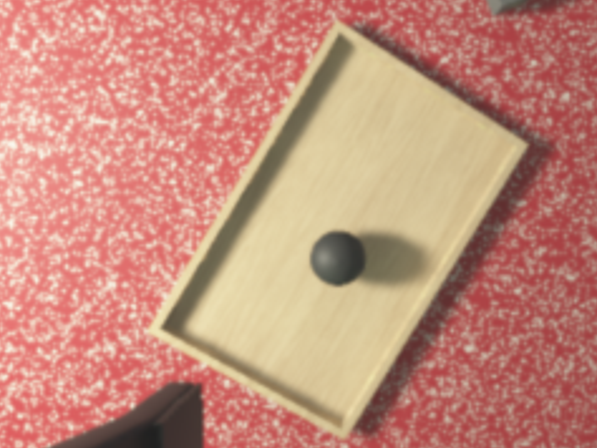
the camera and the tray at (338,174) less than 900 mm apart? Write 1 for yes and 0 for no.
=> 1
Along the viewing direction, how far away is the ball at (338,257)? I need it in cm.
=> 39.5 cm
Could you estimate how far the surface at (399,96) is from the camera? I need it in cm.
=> 42.1 cm
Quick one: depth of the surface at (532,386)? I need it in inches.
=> 17.1 in
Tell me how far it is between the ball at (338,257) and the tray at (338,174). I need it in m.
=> 0.073 m
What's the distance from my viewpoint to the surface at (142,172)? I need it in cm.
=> 45.1 cm
